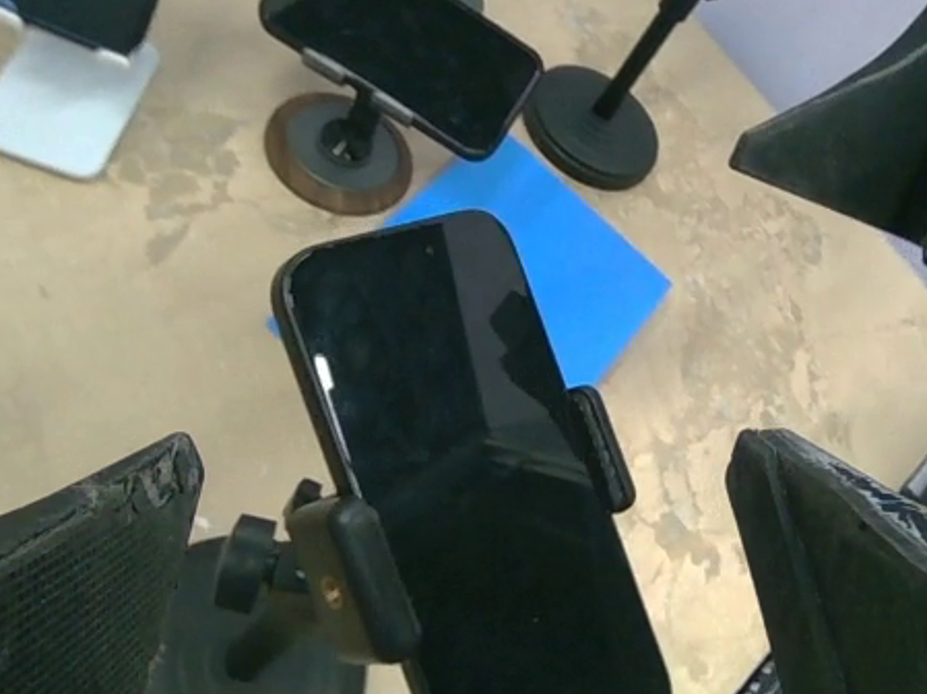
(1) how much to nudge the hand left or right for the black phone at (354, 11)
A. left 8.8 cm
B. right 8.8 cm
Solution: A
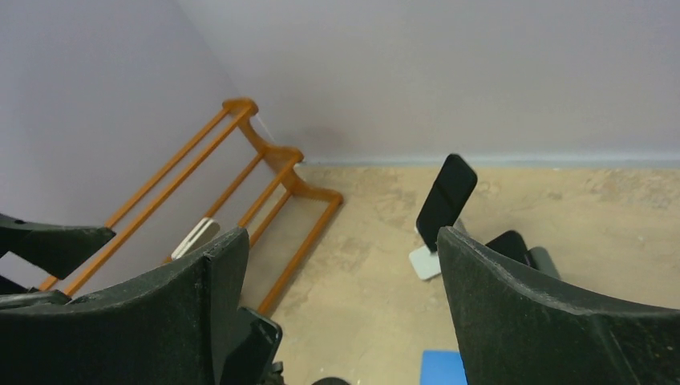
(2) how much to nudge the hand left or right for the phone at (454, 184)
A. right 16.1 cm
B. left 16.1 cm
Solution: A
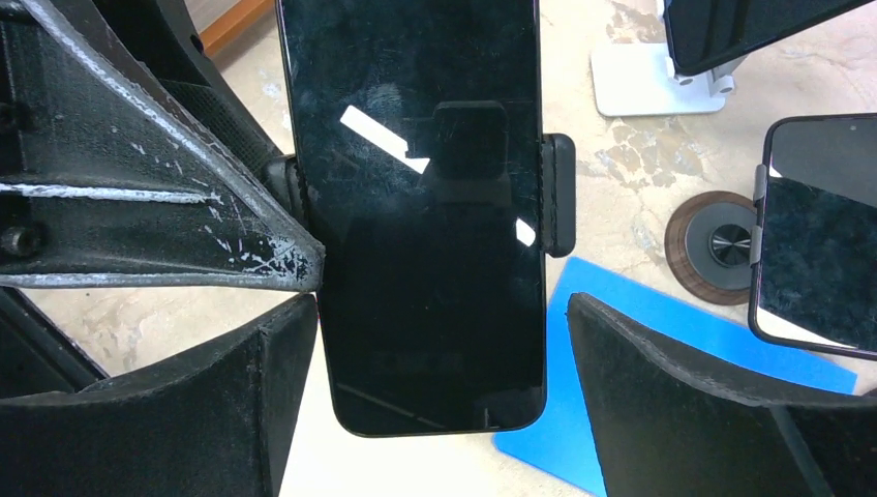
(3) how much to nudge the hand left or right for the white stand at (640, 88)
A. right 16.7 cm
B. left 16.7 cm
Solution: A
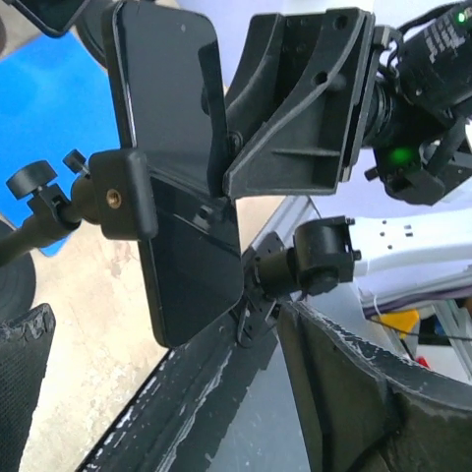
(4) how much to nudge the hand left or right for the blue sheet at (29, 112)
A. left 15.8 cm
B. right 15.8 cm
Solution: A
